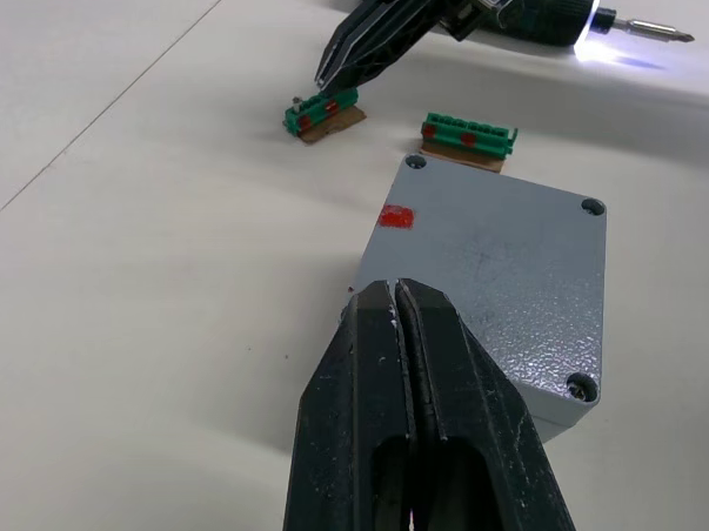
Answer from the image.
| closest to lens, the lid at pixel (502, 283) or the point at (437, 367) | point at (437, 367) |
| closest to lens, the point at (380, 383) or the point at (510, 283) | point at (380, 383) |
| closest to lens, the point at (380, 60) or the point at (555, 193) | point at (555, 193) |
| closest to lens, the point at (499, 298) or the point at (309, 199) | point at (499, 298) |
